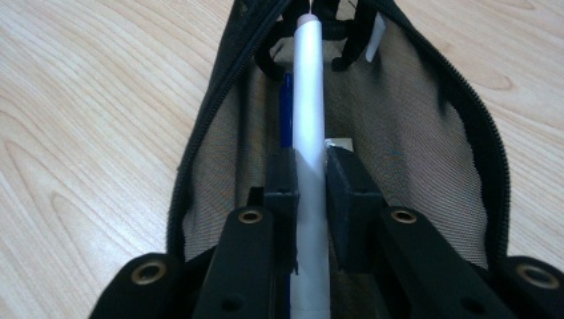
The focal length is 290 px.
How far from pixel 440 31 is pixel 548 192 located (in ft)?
0.369

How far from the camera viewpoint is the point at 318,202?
94mm

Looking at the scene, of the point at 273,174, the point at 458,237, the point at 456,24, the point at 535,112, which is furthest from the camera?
the point at 456,24

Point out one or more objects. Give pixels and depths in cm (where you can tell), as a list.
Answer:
- blue pen (286,110)
- white pen (310,120): 9.8 cm
- pencil case (411,140): 16.2 cm

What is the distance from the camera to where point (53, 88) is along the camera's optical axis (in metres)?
0.185

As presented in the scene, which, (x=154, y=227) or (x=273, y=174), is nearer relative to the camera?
(x=273, y=174)

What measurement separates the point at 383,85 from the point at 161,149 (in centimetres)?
13.7

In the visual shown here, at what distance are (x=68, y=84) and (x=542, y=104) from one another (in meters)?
0.289

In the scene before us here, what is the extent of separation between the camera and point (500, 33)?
0.183m

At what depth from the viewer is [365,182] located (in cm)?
7.9

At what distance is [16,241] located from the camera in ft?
0.503

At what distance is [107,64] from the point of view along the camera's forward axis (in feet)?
0.620

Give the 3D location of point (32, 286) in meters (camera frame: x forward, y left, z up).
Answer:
(0.146, 0.126, -0.064)

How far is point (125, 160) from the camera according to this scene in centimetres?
16.6

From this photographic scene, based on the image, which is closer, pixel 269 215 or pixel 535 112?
pixel 269 215

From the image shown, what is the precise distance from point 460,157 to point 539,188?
41mm

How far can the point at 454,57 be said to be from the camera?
0.588ft

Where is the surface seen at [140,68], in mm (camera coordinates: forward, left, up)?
(187, 92, 59)
